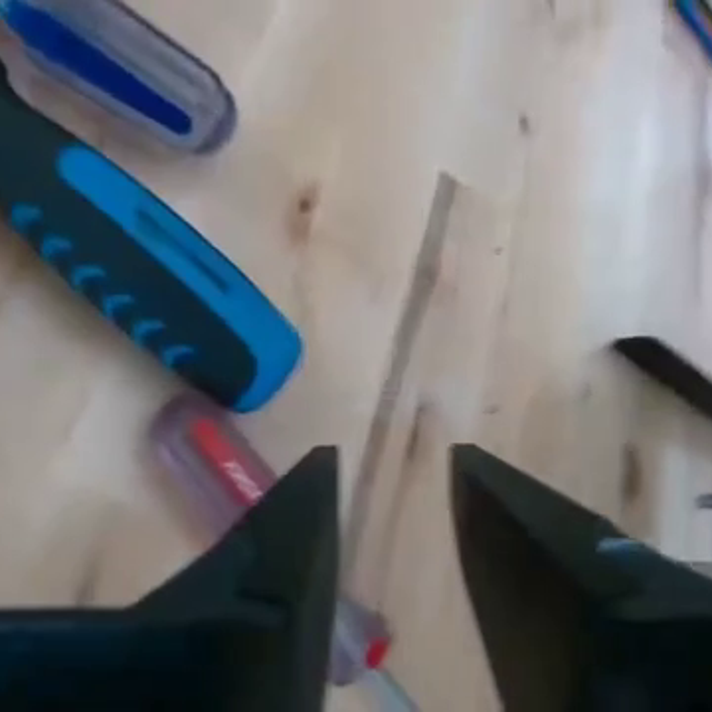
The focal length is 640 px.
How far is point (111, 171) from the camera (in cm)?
16.5
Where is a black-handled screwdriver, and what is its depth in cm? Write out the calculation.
Pixel: (127, 254)
Edge pixels: (20, 232), (92, 150)
Apparent span = sqrt((92 - 20)^2 + (232 - 150)^2) = 109 px
Physical span ≈ 2.8 cm
Distance from the camera = focal length * physical span / apparent span = 640 * 2.8 / 109 = 16.4 cm
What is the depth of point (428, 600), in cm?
21.8
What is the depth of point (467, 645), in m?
0.22
